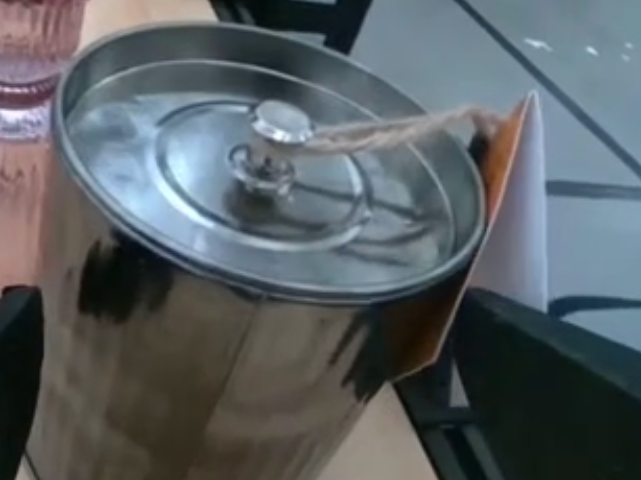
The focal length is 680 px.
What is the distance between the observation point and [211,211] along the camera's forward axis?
0.343 feet

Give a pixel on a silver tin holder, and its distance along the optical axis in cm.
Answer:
(251, 282), 9.6 cm

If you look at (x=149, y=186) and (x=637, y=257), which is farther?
(x=637, y=257)

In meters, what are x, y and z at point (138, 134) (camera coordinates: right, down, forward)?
(-0.031, -0.018, 0.113)

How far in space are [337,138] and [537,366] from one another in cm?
5.3

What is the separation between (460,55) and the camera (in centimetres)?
255.2

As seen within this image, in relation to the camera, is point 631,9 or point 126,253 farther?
point 631,9

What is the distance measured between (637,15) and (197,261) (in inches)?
156.04

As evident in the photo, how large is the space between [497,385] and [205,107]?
69mm

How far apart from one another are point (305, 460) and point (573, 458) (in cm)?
5.9

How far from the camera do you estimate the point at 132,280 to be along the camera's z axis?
9.9 cm

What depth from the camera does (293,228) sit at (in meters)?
0.108

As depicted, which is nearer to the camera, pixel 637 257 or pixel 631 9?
pixel 637 257

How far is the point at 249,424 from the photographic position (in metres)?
0.115

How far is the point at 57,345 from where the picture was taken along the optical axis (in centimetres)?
11.8

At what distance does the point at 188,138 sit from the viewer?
11.7 cm

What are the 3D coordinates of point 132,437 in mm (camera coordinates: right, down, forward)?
(-34, 35, 119)

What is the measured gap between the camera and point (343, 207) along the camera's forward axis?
0.116 m
